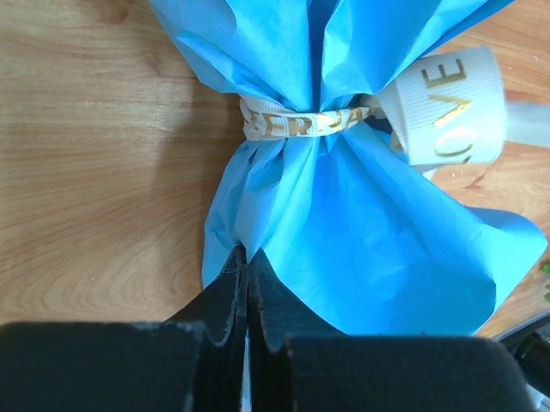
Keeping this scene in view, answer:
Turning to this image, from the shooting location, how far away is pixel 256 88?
122 mm

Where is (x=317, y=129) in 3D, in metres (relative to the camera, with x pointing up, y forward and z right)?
(0.026, 0.128, 0.014)

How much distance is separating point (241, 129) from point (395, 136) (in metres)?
0.062

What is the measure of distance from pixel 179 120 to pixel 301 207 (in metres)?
0.058

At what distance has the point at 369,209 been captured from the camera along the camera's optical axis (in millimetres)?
150

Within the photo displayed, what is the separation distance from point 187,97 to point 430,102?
3.46 inches

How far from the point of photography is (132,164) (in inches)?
5.42

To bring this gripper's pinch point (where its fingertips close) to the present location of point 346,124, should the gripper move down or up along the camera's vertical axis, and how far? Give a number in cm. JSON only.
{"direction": "up", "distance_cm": 4.8}

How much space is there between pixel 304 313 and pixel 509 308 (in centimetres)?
47.2

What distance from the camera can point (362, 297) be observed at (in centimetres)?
15.5

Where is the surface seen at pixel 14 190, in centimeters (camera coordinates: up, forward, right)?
(0.5, 11.8, -8.7)

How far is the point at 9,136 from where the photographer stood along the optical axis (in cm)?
11.2

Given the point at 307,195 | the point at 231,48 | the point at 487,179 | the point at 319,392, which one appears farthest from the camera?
the point at 487,179

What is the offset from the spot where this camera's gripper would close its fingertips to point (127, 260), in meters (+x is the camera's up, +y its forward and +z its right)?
(-0.004, 0.002, -0.050)

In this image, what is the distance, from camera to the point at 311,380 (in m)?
0.031

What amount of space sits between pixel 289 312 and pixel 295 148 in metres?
0.064

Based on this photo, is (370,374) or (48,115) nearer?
(370,374)

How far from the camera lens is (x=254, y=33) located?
4.24 inches

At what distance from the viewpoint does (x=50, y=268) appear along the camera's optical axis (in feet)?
0.437

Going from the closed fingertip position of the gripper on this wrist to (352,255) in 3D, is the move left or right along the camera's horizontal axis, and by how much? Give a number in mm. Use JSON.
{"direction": "right", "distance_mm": 43}

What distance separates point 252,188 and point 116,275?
2.78 inches

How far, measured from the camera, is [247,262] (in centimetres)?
12.3

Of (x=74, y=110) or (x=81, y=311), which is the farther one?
(x=81, y=311)

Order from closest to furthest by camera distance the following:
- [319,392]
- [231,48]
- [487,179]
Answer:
[319,392], [231,48], [487,179]

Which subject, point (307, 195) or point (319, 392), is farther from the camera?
point (307, 195)

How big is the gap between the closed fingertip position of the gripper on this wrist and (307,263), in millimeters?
25

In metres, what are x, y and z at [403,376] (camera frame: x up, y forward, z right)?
(-0.014, 0.032, 0.011)
